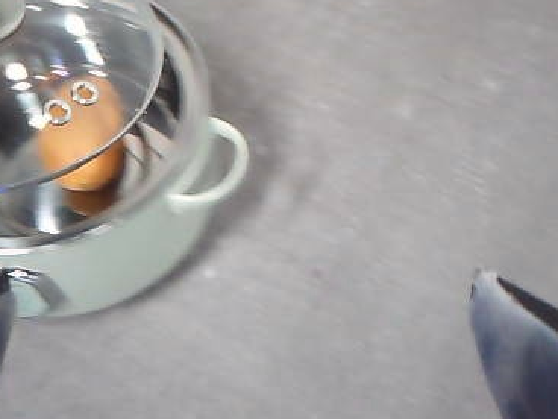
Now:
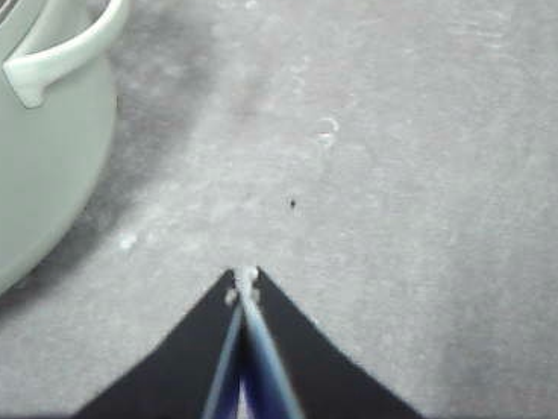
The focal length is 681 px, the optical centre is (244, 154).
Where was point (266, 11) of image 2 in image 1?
[333, 116]
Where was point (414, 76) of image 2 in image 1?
[419, 200]
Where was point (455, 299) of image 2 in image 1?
[396, 364]
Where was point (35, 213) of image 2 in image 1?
[165, 259]
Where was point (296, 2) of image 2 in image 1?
[355, 114]
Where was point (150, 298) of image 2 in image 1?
[218, 314]
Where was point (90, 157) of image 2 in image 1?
[200, 225]
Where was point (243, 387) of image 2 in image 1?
on the gripper
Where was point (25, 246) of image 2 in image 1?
[155, 275]
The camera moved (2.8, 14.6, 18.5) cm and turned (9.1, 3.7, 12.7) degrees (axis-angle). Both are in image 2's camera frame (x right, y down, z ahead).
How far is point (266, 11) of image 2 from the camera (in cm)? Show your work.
In image 1: (333, 116)
Lens distortion: small
Corrected for the turn = (333, 116) rotated by (-9.1, -3.7, -12.7) degrees = (290, 210)
Disparity in y = 210 − 11 = 199 px
Pixels from centre = 210 − 154 = 56 px
Depth = (focal length × move down − pixels from centre × move ahead) ÷ disparity = (681 × 14.6 − 56 × 18.5) ÷ 199 = (9942.6 − 1036) ÷ 199 = 8906.6 ÷ 199 = 44.8 cm
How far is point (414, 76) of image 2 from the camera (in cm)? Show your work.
In image 1: (419, 200)
Lens distortion: small
Corrected for the turn = (419, 200) rotated by (-9.1, -3.7, -12.7) degrees = (394, 273)
Disparity in y = 273 − 76 = 197 px
Pixels from centre = 273 − 154 = 119 px
Depth = (focal length × move down − pixels from centre × move ahead) ÷ disparity = (681 × 14.6 − 119 × 18.5) ÷ 197 = (9942.6 − 2201.5) ÷ 197 = 7741.1 ÷ 197 = 39.3 cm
